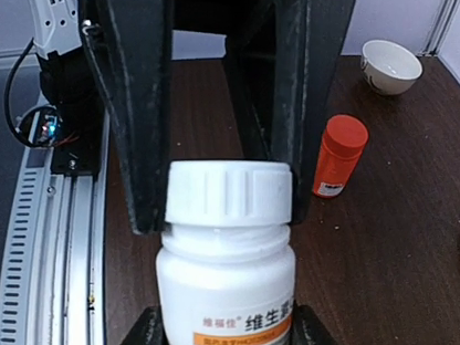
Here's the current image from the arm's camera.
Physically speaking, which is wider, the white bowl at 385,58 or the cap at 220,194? white bowl
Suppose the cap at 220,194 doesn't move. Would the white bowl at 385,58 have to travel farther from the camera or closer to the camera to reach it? closer
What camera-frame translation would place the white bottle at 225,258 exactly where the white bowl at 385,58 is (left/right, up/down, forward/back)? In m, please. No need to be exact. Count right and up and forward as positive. 0.31, 0.15, 0.59
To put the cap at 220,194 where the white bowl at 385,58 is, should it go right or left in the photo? right
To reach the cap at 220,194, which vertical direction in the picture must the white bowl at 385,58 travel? down
